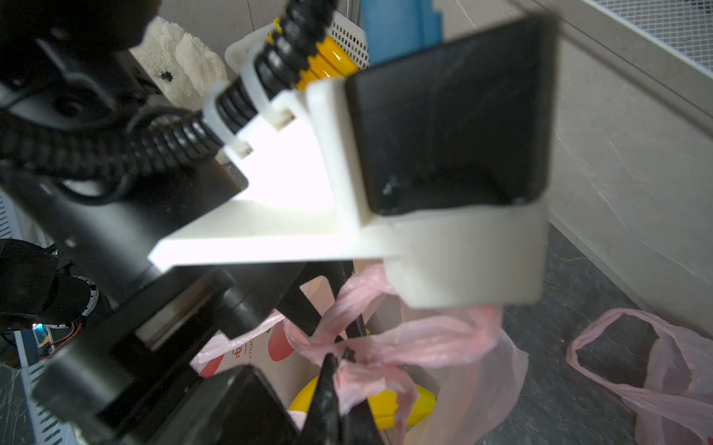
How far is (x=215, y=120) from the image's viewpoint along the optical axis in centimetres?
6.0

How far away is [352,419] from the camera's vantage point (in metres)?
0.06

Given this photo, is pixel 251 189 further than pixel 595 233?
No

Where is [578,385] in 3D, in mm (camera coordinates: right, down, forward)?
(356, 230, 378)

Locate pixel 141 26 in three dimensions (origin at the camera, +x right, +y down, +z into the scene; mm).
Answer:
(-58, -53, 72)

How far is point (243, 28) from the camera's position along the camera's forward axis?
53.3 centimetres

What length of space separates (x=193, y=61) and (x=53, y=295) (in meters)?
0.34

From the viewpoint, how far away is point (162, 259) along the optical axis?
0.225ft

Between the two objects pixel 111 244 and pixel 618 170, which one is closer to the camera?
pixel 111 244

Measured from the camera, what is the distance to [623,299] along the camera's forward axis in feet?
1.43

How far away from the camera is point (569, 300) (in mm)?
427

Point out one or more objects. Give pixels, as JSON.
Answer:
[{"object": "twisted handle", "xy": [405, 338]}]

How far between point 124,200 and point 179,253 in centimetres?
2.3

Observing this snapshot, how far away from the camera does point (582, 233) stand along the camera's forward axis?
479 millimetres

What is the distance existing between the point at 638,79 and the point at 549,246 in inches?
10.06

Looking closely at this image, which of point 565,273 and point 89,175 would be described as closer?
point 89,175

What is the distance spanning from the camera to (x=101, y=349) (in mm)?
56

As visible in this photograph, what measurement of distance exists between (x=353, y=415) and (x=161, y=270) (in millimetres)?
64
